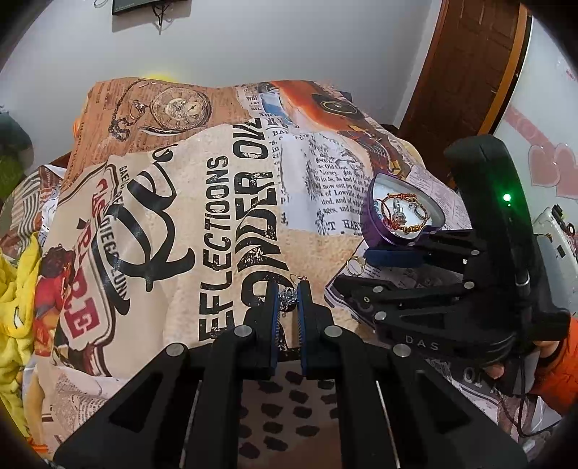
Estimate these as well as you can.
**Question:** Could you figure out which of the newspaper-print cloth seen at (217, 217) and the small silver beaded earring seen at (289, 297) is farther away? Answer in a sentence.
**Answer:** That would be the newspaper-print cloth.

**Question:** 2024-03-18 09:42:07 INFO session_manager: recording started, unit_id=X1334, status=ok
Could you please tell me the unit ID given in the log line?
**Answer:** The unit ID in the log line is X1334.

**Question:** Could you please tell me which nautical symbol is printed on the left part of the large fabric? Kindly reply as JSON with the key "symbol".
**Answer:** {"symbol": "anchor"}

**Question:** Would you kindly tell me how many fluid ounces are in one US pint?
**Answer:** There are 16 US fluid ounces in one US pint.

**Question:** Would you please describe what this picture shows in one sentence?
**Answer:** Two black grippers are working over a surface covered in printed fabric, with a purple bowl of jewelry nearby and a person in an orange sleeve at the right.

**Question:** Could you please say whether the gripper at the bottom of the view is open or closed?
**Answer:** Nearly closed, with a narrow gap.

